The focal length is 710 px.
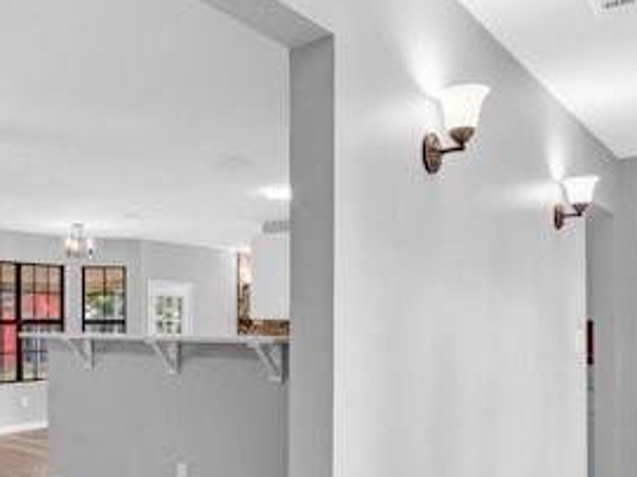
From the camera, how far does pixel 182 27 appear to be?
2685 mm

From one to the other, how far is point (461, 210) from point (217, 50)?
116cm

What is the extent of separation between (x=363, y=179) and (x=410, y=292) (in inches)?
16.4

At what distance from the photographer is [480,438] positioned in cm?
270

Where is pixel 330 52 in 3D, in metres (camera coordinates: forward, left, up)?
(1.88, -0.01, 0.45)

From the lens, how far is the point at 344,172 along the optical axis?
1.89 metres

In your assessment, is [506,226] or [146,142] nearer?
[506,226]

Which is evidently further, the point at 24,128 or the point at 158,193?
the point at 158,193

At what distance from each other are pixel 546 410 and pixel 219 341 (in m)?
1.75

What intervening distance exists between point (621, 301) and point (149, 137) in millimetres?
3286

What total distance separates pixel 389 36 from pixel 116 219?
5.76 m

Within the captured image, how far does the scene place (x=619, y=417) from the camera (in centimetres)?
521

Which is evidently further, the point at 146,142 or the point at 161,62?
the point at 146,142

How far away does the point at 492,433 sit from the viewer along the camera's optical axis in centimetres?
282

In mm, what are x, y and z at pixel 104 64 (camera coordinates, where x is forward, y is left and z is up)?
(2973, 907, 732)

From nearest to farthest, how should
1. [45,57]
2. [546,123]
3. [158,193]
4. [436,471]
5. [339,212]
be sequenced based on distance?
[339,212] → [436,471] → [45,57] → [546,123] → [158,193]

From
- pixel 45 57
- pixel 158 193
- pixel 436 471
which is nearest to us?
pixel 436 471

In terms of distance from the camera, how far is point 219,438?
170 inches

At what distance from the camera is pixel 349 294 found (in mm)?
1877

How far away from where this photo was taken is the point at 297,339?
185 cm

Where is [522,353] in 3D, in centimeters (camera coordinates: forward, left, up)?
(316, -81, -49)

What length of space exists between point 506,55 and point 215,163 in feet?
7.57

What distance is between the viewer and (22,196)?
19.1 feet
